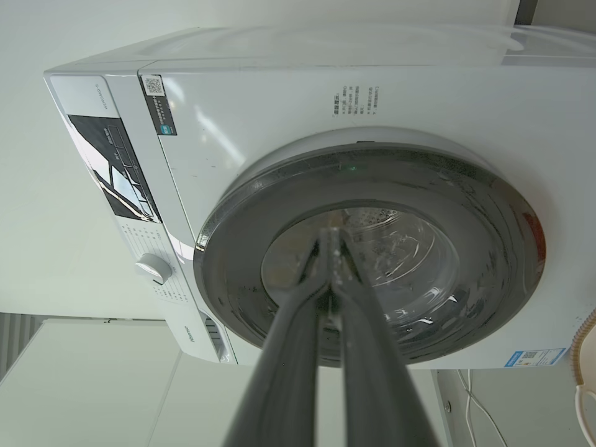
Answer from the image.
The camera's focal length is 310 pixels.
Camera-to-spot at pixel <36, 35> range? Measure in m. 1.008 meters
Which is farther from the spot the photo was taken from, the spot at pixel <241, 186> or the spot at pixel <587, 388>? The spot at pixel <587, 388>
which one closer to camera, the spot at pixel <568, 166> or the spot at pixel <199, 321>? The spot at pixel <568, 166>
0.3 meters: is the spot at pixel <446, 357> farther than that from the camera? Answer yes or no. Yes
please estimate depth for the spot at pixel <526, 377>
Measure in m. 0.768 meters
